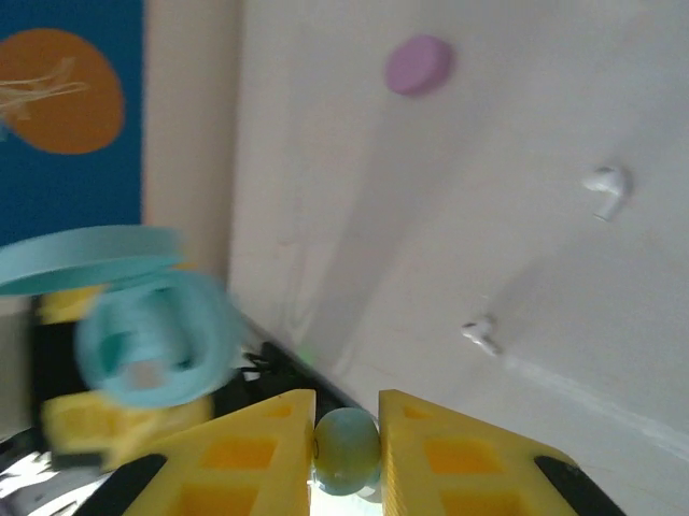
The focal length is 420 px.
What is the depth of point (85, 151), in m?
0.607
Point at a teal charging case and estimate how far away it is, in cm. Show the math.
Position in the image: (158, 339)
Opposite edges: (59, 233), (211, 391)
Apparent size = sqrt((211 - 59)^2 + (391 - 233)^2) = 219 px
Real size ≈ 5.6 cm
Depth = focal length * real size / apparent size = 420 * 5.6 / 219 = 10.7 cm
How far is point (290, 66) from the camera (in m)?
0.546
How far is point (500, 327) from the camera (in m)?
0.324
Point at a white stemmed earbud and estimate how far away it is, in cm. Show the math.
Position in the image: (608, 180)
Opposite edges: (602, 167), (618, 210)
Apparent size = sqrt((618 - 602)^2 + (210 - 167)^2) = 46 px
Real size ≈ 2.9 cm
Depth = focal length * real size / apparent size = 420 * 2.9 / 46 = 26.5 cm
